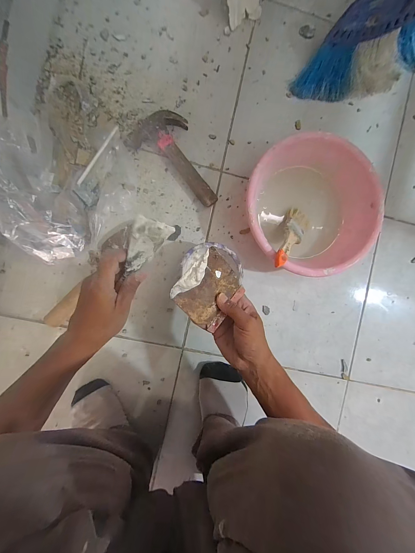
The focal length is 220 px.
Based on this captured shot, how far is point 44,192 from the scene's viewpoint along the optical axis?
1.337ft

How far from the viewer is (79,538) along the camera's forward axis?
13.3 cm

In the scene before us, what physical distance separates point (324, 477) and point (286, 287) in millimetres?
407

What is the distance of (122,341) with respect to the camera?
479 millimetres

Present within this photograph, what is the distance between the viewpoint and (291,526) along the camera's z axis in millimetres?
125

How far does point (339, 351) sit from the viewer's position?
53.3 centimetres

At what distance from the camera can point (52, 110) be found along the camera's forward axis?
17.28 inches

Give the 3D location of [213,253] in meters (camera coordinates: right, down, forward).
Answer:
(0.009, -0.035, 0.345)

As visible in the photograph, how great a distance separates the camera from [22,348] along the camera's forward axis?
461 mm

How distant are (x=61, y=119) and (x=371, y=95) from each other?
2.253ft

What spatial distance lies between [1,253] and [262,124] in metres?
0.62

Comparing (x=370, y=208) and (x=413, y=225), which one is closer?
(x=370, y=208)

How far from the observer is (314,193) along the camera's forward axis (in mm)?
498

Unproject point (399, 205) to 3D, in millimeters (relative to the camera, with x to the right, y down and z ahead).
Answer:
(461, -170, 537)

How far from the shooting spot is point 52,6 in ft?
1.45

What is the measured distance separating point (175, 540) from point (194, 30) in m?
0.87

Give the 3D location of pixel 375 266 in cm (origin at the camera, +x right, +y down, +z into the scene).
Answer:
(40.3, -2.3, 53.6)

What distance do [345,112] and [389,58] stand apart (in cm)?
14.0

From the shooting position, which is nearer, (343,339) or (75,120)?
(75,120)

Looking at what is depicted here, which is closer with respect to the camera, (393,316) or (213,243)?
(213,243)

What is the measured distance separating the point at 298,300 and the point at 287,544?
1.453 ft
